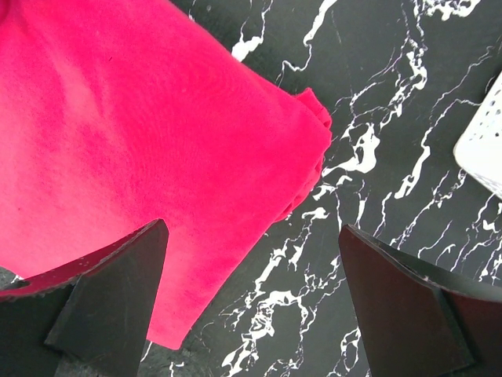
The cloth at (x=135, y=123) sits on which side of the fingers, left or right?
left
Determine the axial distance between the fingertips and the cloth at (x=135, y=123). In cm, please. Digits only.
6
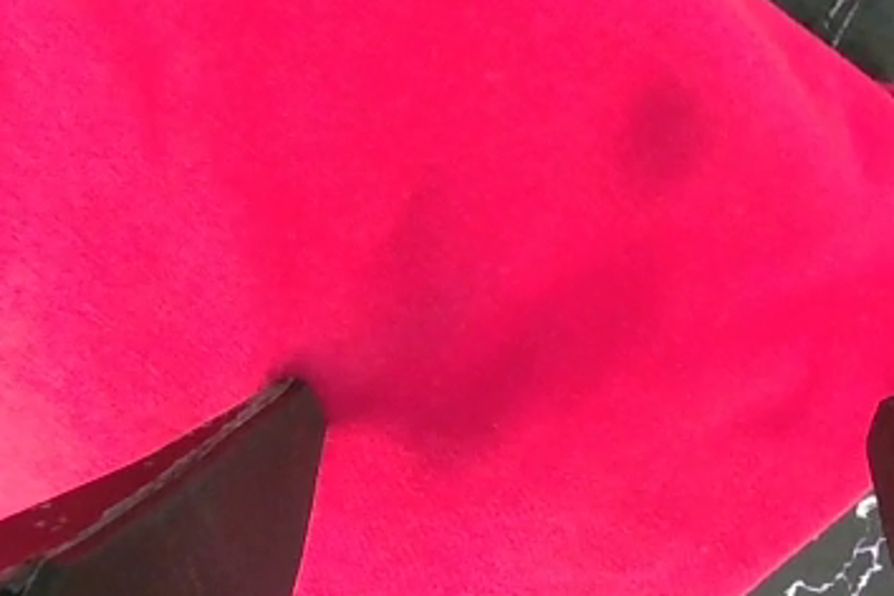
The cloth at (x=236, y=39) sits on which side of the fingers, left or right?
left
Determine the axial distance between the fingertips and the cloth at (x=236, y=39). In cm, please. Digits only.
3
